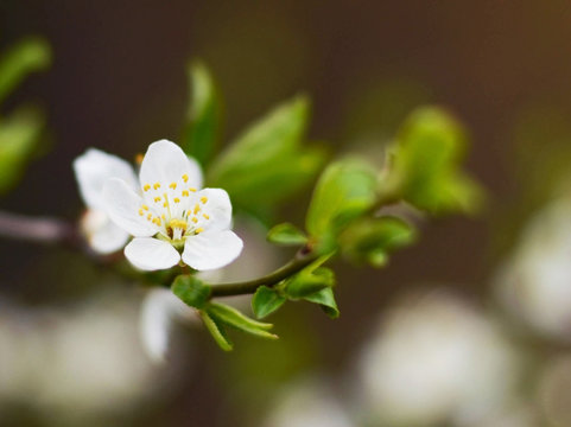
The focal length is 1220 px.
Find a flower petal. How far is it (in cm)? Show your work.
Position in the image: (159, 320)
Endpoints: (152, 359), (166, 290)
Size in the image = sqrt((166 - 152)**2 + (359 - 290)**2) = 70 px
Physical size ~ 1.3 cm
Depth = focal length * physical size / size in the image = 1220 * 1.3 / 70 = 22.7 cm
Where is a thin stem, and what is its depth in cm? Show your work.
Position in the image: (266, 279)
Endpoints: (211, 297), (316, 257)
Size in the image = sqrt((316 - 211)**2 + (297 - 257)**2) = 112 px
Physical size ~ 1.6 cm
Depth = focal length * physical size / size in the image = 1220 * 1.6 / 112 = 17.4 cm
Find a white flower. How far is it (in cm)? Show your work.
Position in the image: (172, 214)
Endpoints: (112, 178), (227, 263)
Size in the image = sqrt((227 - 112)**2 + (263 - 178)**2) = 143 px
Physical size ~ 2.2 cm
Depth = focal length * physical size / size in the image = 1220 * 2.2 / 143 = 18.8 cm
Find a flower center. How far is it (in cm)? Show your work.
Position in the image: (175, 209)
Endpoints: (143, 190), (204, 225)
Size in the image = sqrt((204 - 143)**2 + (225 - 190)**2) = 70 px
Physical size ~ 1.1 cm
Depth = focal length * physical size / size in the image = 1220 * 1.1 / 70 = 19.2 cm
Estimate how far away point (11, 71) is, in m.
0.24
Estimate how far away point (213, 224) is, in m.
0.18
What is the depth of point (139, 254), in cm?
17.8
